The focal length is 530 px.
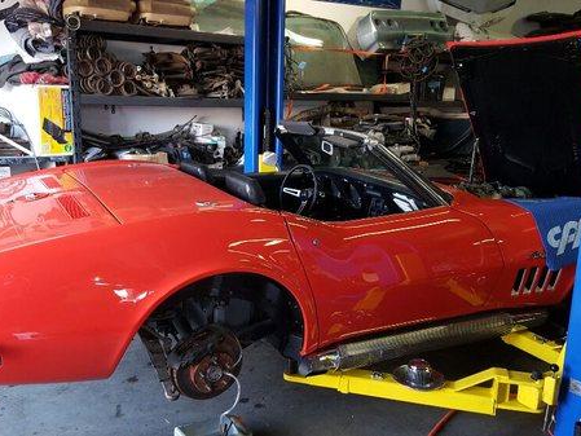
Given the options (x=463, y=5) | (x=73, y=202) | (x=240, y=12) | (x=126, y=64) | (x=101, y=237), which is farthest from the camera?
(x=240, y=12)

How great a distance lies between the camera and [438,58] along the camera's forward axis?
6.59m

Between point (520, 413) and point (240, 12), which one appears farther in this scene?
point (240, 12)

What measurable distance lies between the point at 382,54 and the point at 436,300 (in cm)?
486

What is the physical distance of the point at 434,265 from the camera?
90.5 inches

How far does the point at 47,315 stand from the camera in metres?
1.59

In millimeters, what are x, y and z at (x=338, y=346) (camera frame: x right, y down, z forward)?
(194, 521, 2169)

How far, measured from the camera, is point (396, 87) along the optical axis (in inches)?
257

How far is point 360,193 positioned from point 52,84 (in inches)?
106

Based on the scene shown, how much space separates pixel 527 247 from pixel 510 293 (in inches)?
9.4

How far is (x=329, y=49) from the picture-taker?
20.3 feet

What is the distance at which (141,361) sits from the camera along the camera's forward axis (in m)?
2.93

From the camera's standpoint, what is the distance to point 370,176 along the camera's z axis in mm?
2876

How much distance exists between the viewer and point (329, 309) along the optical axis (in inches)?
80.7

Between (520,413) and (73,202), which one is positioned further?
(520,413)

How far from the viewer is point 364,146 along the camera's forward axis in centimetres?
246

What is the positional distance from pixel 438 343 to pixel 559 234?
36.8 inches

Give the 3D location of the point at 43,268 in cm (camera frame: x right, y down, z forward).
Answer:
(-74, 15, 159)

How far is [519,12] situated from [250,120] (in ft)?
19.7

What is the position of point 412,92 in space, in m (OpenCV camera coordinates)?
(1.44, -1.49, 6.33)

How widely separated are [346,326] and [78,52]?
138 inches

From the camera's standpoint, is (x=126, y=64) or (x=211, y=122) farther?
(x=211, y=122)

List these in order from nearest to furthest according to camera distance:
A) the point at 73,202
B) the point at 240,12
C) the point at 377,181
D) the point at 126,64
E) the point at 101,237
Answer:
the point at 101,237
the point at 73,202
the point at 377,181
the point at 126,64
the point at 240,12
